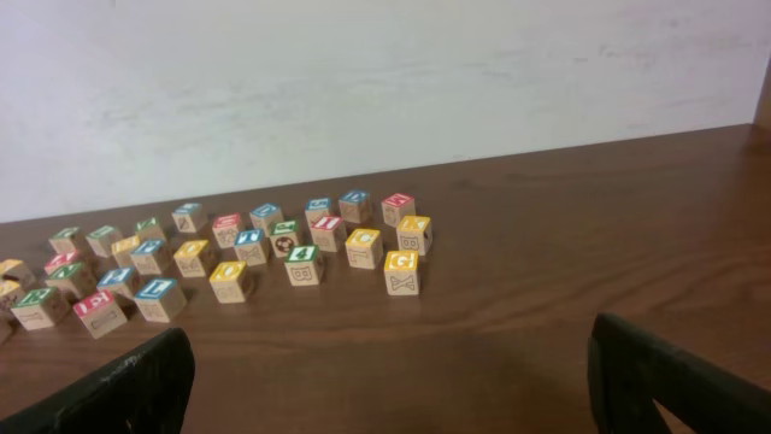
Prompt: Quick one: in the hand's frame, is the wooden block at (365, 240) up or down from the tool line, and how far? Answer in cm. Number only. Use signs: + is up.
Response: -12.0

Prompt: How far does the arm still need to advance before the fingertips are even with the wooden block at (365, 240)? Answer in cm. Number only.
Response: 28.4

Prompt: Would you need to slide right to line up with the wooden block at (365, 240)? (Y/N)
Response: N

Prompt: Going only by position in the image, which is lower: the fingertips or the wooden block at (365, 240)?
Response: the fingertips

